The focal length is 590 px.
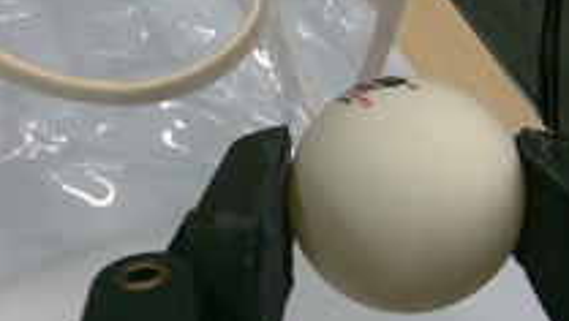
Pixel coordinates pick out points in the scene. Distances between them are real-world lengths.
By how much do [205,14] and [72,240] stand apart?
18.5 cm

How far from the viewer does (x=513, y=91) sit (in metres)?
0.48

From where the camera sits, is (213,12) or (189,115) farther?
(213,12)

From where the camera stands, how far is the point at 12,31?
0.40 meters

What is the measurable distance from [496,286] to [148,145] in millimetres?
235

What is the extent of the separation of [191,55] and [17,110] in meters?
0.11

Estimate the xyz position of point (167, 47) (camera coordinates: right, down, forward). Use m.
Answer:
(-0.078, -0.077, 0.411)

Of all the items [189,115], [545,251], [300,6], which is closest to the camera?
[545,251]

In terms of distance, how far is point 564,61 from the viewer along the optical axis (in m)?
1.39

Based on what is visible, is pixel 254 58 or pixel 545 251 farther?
pixel 254 58

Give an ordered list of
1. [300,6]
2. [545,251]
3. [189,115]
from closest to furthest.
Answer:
1. [545,251]
2. [189,115]
3. [300,6]

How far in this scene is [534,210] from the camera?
0.08 metres

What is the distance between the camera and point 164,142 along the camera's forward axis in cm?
37.5

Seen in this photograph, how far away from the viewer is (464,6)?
1.42 m

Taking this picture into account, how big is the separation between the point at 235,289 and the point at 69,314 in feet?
0.90

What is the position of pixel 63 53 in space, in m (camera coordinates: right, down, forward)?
(-0.139, -0.069, 0.394)

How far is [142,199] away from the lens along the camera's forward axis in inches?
13.99

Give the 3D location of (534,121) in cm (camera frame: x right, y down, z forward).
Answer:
(20.9, -3.3, 47.3)

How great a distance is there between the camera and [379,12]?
25.8 cm

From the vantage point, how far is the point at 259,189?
7.9 centimetres

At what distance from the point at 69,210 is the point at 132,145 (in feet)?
0.17

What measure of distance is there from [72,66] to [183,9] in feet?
0.29
